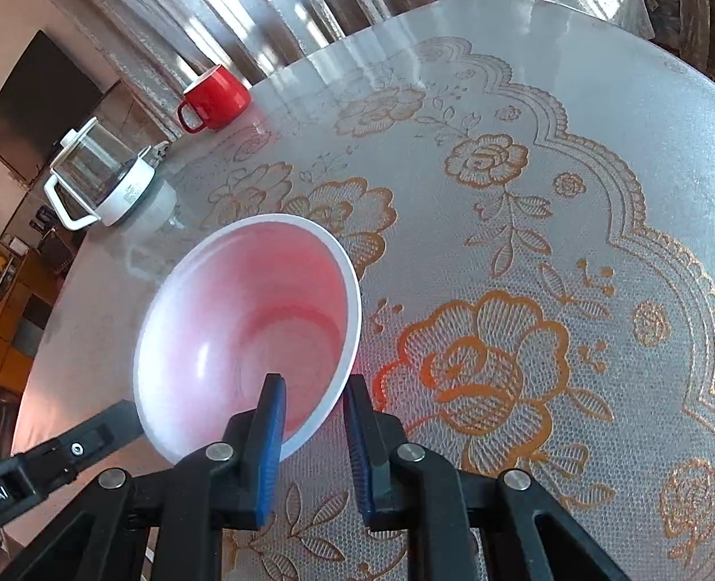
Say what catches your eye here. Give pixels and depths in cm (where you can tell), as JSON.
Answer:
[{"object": "lace tablecloth", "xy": [581, 234]}, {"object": "tilted pink bowl", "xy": [253, 326], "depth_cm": 17.2}]

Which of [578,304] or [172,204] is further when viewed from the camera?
[172,204]

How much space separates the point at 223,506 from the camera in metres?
0.060

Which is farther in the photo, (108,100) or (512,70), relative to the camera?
(108,100)

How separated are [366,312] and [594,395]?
0.390ft

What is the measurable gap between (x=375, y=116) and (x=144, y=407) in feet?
0.935

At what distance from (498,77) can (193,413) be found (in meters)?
0.332

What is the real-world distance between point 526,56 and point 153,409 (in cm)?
39.2

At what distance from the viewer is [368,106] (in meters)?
0.305

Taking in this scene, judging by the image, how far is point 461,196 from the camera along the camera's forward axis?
0.198 meters

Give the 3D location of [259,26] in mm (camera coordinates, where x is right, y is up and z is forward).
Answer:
(-382, 1157, 1188)

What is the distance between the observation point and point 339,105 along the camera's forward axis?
334mm

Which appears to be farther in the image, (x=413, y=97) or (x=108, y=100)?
(x=108, y=100)

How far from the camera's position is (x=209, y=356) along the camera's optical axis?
0.164 m

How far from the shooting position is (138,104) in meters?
1.393

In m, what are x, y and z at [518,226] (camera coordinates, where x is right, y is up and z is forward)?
(0.085, 0.033, 0.171)

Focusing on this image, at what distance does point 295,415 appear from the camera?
15.3cm

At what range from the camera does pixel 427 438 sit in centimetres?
13.6
